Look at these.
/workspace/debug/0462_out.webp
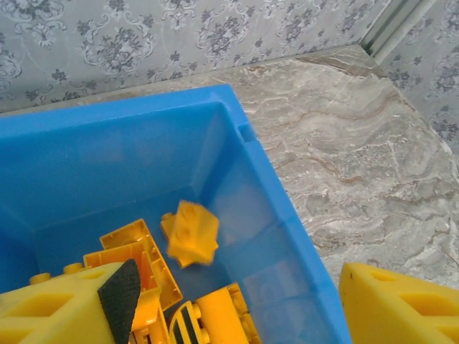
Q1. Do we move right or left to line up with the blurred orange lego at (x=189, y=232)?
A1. left

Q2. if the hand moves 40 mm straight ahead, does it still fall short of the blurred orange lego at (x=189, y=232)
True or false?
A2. true

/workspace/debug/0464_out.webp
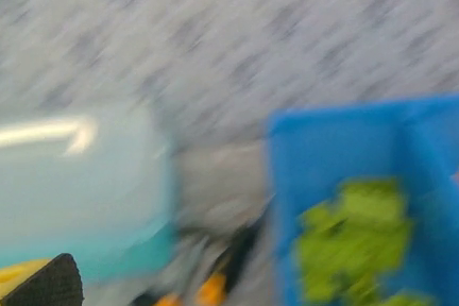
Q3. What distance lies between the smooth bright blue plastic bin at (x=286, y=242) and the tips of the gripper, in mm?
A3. 232 mm

